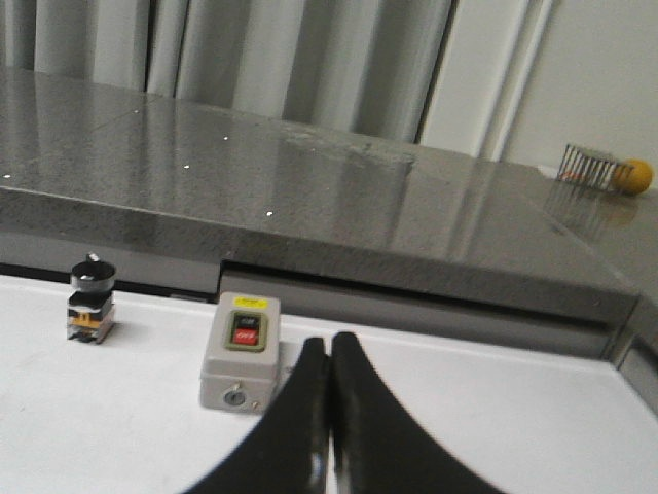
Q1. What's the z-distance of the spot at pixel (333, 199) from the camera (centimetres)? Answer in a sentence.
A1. Measured from the camera, the spot at pixel (333, 199) is 66.0 centimetres away.

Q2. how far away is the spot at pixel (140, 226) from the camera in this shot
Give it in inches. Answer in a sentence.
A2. Along the camera's viewing axis, the spot at pixel (140, 226) is 19.9 inches out.

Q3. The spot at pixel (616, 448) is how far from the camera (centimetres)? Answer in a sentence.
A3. The camera sees the spot at pixel (616, 448) at a depth of 47.0 centimetres.

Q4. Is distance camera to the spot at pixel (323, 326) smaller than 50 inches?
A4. yes

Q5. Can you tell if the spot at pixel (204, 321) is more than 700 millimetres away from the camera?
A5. no

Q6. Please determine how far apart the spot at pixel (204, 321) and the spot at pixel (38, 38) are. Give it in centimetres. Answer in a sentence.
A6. The spot at pixel (204, 321) and the spot at pixel (38, 38) are 81.2 centimetres apart.

